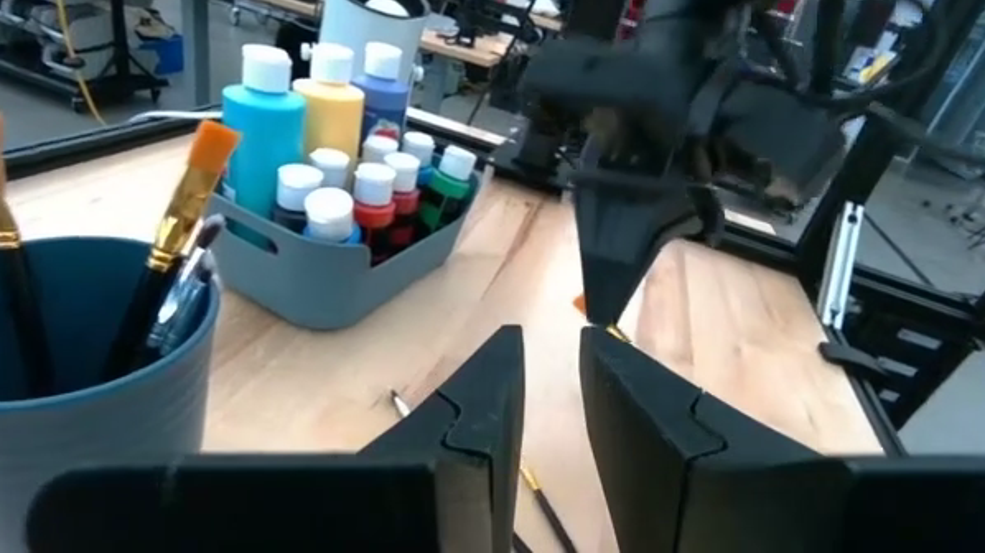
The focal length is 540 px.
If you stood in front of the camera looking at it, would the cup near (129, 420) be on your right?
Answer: yes
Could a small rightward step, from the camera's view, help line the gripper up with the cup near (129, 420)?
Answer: no
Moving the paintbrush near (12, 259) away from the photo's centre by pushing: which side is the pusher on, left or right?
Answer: right
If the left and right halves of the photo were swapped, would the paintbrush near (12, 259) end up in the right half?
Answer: yes
